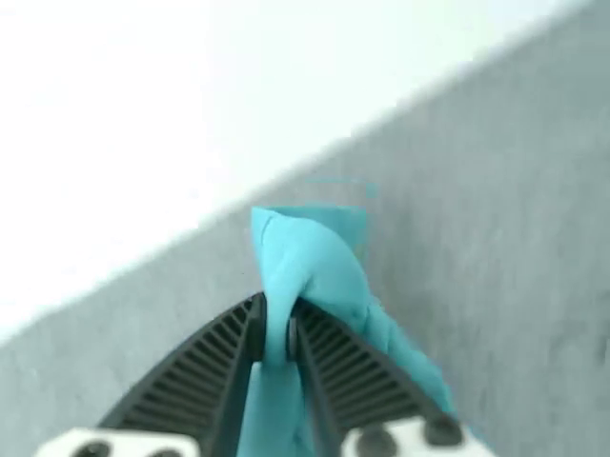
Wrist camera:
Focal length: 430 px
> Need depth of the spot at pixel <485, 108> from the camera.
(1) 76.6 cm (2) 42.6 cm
(2) 42.6 cm
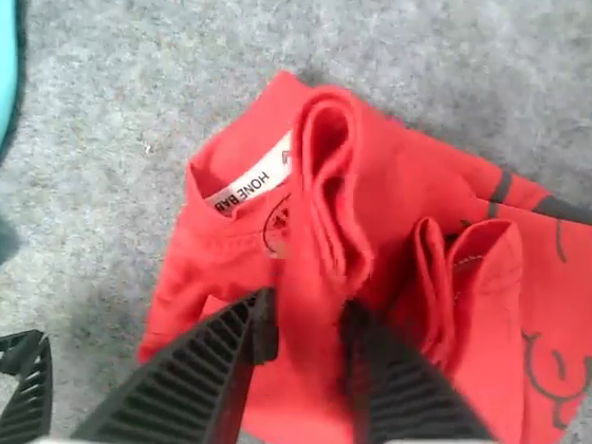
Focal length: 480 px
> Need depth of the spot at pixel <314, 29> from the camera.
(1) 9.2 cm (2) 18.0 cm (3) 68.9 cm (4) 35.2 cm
(2) 18.0 cm
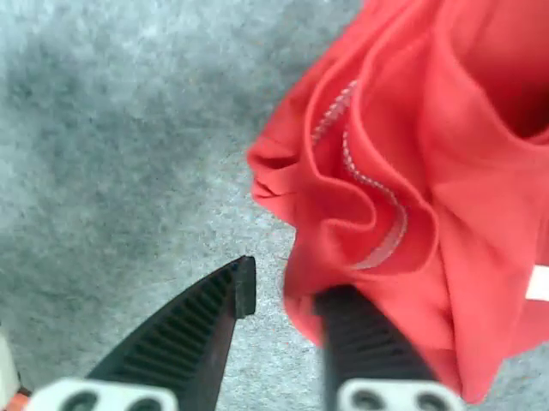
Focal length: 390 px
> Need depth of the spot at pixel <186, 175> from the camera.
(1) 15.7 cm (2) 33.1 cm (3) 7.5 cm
(1) 15.7 cm
